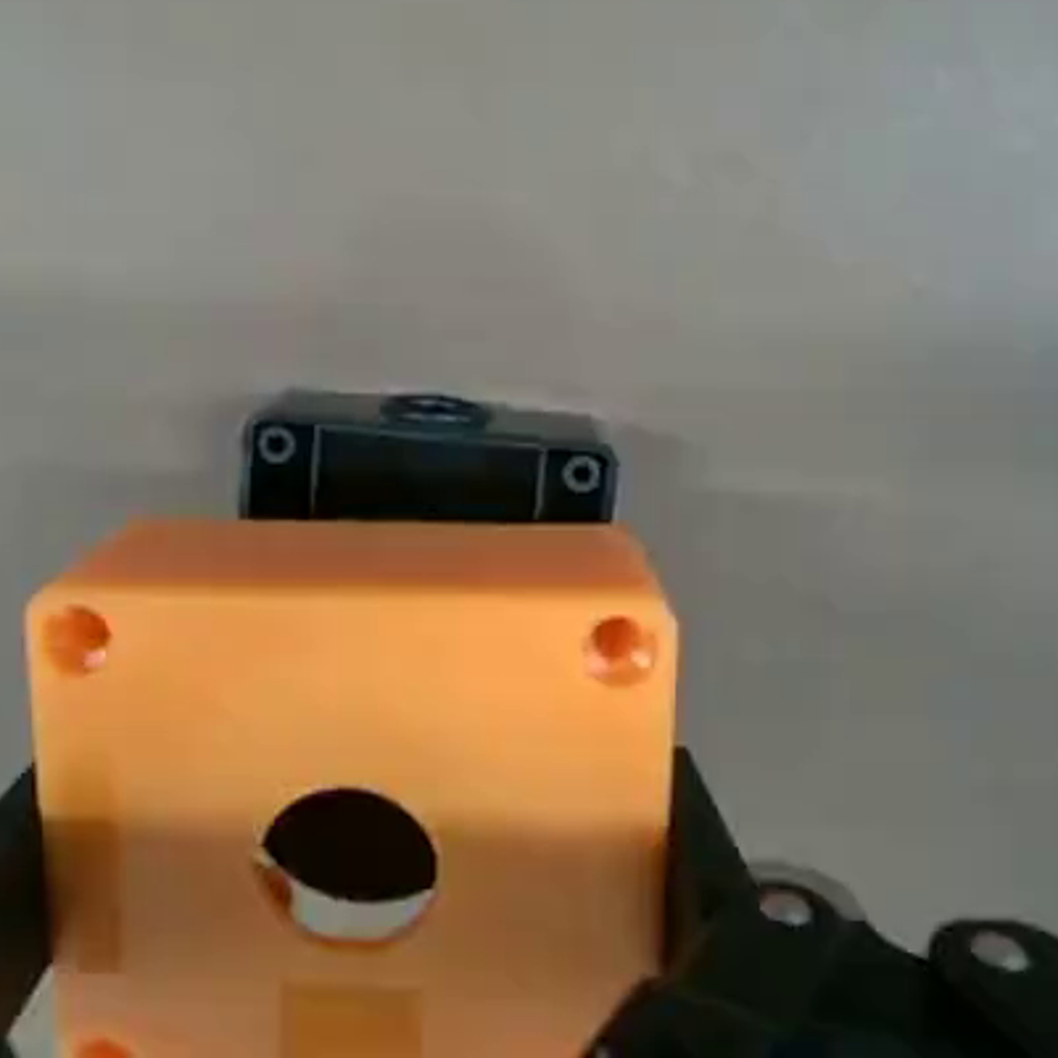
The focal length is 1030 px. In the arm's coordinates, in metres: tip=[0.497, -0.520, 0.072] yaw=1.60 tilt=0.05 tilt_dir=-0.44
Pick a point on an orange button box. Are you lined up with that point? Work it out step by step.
Orange button box: at (349, 784)
Where the gripper would land: (372, 771)
Offset right in the image ≈ 0.000 m
Offset up in the image ≈ 0.016 m
Image right, in the arm's axes = (cos(yaw), sin(yaw)) = (cos(1.60), sin(1.60)) = (-0.029, 1.000)
Image up, in the arm's axes = (-sin(yaw), cos(yaw)) = (-1.000, -0.029)
Move = offset right × image right + offset up × image up = 0.000 × (-0.029, 1.000) + 0.016 × (-1.000, -0.029) = (-0.016, 0.000) m
Target = tip + move = (0.497, -0.520) + (-0.016, 0.000) = (0.481, -0.520) m
Distance to move = √((-0.016)² + 0.000²) = 0.016 m
Lined up (within 0.02 m)? 0.016 < 0.02, so yes
